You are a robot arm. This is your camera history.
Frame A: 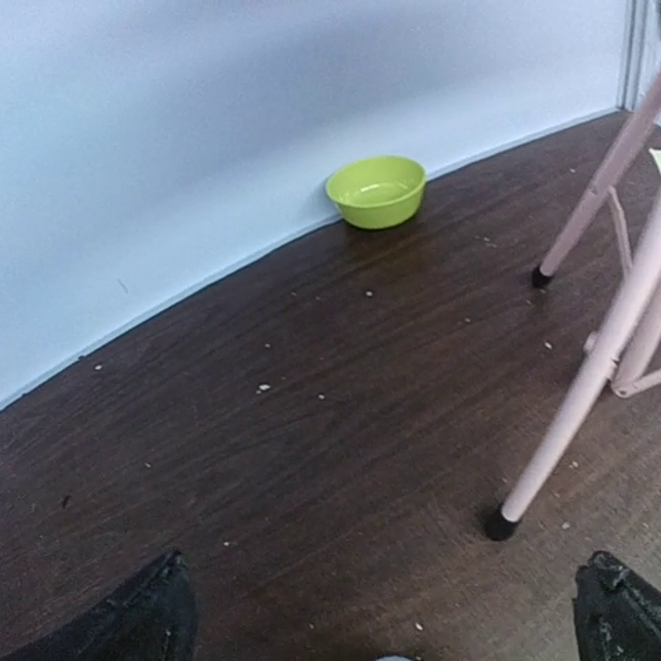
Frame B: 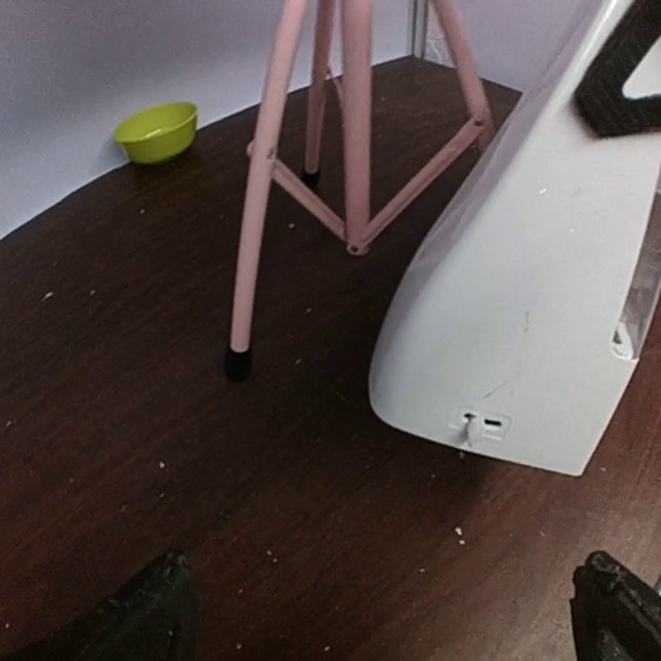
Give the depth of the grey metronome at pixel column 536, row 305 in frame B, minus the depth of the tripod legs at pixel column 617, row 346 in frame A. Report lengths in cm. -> -3
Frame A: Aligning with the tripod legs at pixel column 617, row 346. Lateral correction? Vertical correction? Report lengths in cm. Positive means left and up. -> [-11, 1]
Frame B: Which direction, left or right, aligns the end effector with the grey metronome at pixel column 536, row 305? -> right
